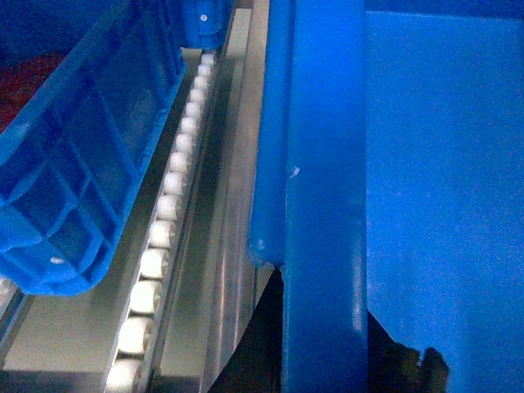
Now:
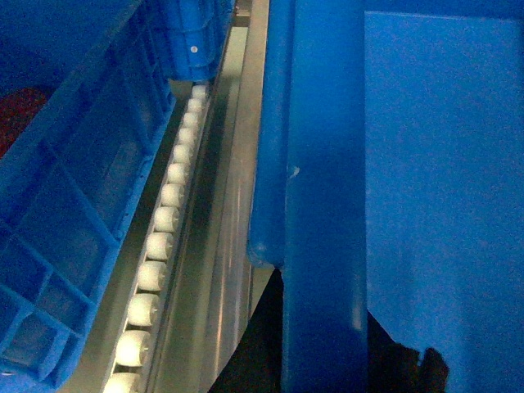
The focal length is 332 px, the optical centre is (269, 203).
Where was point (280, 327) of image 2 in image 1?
on the gripper
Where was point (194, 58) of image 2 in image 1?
[204, 26]
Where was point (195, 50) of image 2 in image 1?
[204, 18]
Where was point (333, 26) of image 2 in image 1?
moved
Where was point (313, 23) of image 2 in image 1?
moved
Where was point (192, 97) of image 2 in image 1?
[202, 63]
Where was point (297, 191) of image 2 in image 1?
moved
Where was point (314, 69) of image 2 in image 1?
moved
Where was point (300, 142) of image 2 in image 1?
moved
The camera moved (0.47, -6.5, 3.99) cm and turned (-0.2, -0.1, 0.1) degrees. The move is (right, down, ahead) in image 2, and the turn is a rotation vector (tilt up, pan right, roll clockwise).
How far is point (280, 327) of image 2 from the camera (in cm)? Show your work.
Same point in image 1: it moves with the camera, so can't triangulate
Depth ≈ 6.4 cm
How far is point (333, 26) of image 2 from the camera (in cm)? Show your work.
Same point in image 1: it moved, so can't triangulate
Depth ≈ 7.2 cm
